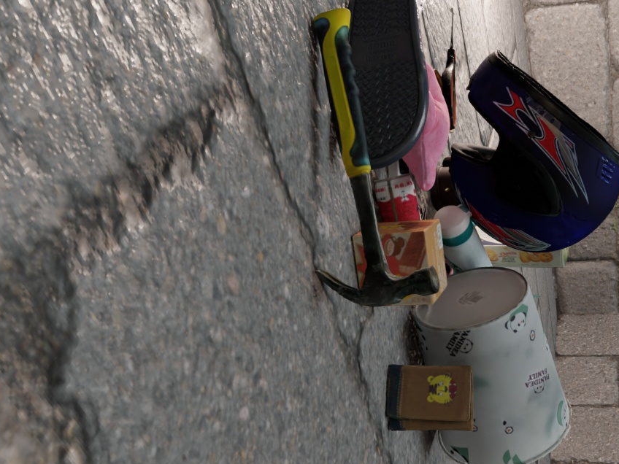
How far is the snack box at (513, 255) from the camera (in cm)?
126.1
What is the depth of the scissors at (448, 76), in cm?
112.0
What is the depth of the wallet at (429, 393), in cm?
90.7
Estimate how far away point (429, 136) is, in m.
0.88
